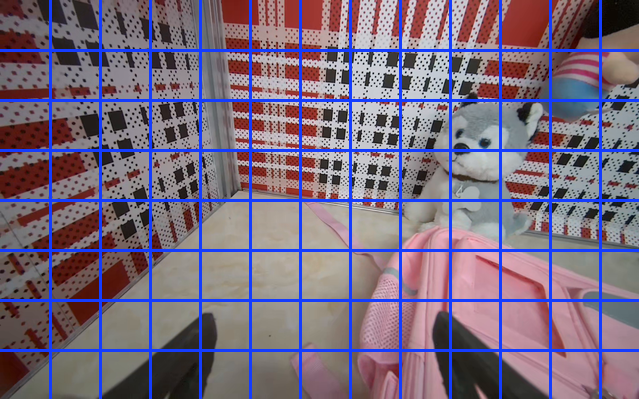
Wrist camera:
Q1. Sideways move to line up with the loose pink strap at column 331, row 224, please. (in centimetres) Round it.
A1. 2 cm right

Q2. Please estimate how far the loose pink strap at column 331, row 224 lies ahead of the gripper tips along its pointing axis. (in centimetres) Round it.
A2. approximately 30 cm

